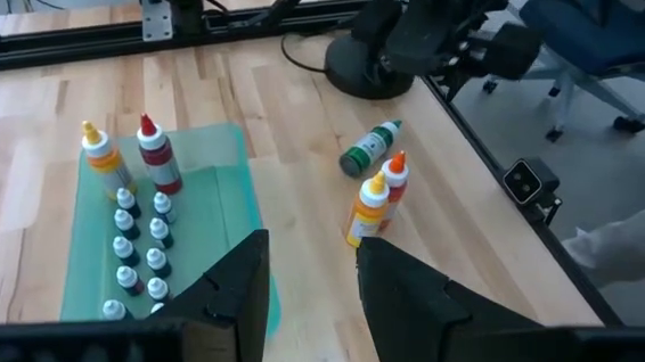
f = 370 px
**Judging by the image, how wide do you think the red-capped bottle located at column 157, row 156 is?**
approximately 3.5 cm

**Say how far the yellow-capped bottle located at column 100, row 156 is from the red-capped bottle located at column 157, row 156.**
approximately 5.8 cm

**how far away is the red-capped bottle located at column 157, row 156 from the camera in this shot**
approximately 41.2 cm

